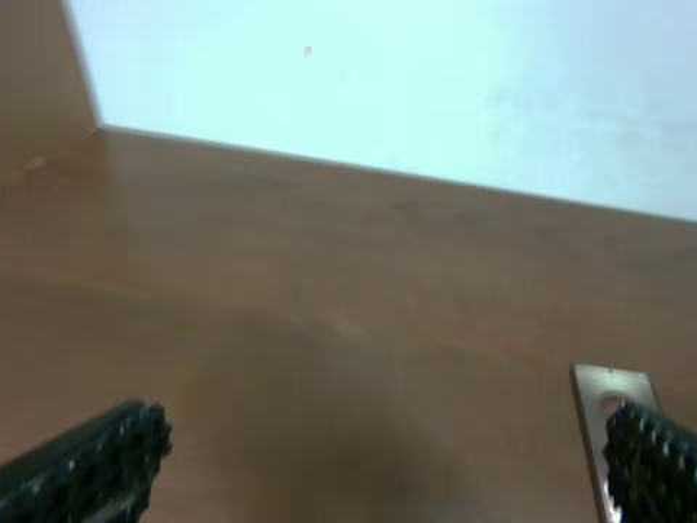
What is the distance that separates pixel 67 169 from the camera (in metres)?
0.695

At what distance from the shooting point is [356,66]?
2.193 ft

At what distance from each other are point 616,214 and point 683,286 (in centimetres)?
16.3

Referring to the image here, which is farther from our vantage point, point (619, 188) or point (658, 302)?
point (619, 188)

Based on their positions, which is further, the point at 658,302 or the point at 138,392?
the point at 658,302

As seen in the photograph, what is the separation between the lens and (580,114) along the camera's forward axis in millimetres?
635

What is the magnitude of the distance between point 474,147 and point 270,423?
49.7cm

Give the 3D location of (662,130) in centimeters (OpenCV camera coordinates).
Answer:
(43.9, -18.4, 62.1)

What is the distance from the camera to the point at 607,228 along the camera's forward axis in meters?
0.659

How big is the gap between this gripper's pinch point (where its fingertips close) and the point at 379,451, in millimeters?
316

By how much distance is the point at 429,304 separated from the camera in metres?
0.523

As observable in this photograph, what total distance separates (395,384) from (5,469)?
0.389 m

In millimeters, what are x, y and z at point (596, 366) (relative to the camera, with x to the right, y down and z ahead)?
(251, 107, 457)

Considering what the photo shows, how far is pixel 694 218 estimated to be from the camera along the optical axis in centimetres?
68.5

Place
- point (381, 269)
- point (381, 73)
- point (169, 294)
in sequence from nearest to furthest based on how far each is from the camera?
point (169, 294) → point (381, 269) → point (381, 73)

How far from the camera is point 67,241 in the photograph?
1.880ft

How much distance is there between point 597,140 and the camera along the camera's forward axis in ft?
2.135

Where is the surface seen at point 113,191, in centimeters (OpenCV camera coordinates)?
(-31.4, -9.5, 66.0)

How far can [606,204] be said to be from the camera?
705mm

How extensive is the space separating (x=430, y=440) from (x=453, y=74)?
48.7cm

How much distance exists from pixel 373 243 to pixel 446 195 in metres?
0.170

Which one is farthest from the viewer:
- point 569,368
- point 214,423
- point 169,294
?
point 169,294

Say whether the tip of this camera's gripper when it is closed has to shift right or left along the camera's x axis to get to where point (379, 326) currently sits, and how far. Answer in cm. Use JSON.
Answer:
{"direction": "right", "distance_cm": 2.7}

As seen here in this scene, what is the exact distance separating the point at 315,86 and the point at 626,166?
47.3 centimetres

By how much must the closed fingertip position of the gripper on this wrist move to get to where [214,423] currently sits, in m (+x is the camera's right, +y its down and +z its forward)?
(-0.117, 0.100, 0.305)

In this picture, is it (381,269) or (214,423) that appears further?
(381,269)

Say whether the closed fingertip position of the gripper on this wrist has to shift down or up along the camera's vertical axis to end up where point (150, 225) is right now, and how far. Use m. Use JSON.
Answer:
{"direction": "up", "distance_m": 0.078}
